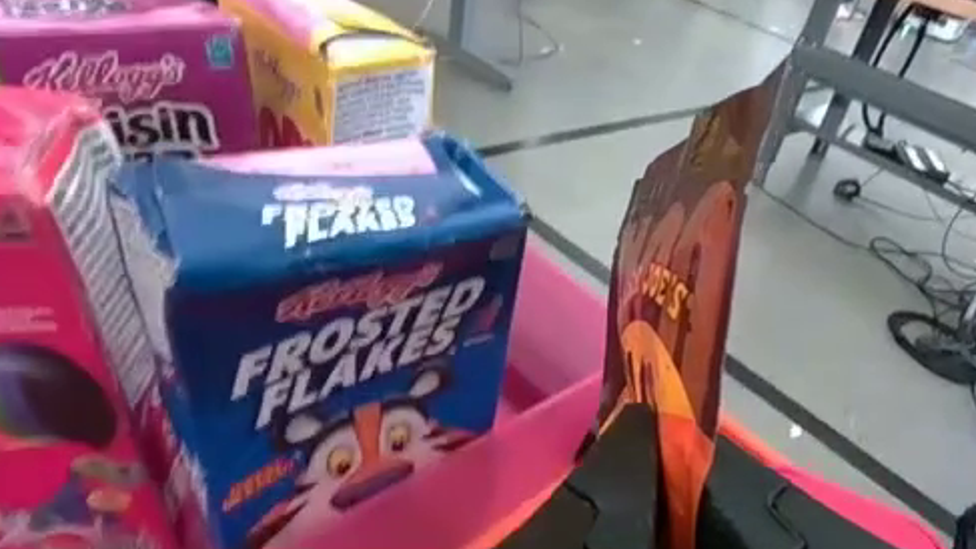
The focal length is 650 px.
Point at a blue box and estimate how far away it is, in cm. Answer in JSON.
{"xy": [323, 261], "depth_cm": 11.5}
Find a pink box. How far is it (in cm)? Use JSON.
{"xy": [51, 497], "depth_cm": 15.2}
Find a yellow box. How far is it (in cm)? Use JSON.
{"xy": [339, 63], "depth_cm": 18.4}
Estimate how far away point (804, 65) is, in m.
2.26
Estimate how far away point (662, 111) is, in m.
2.89
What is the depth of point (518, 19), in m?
3.49
